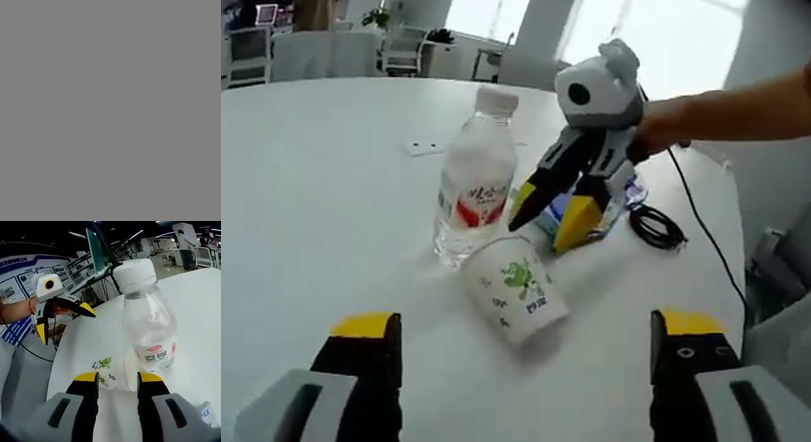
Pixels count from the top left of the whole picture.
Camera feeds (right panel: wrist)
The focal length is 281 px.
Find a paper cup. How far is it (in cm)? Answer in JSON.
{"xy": [517, 289], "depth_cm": 20.1}
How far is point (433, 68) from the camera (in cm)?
305.4
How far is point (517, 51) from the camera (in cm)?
312.2
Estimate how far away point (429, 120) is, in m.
0.601
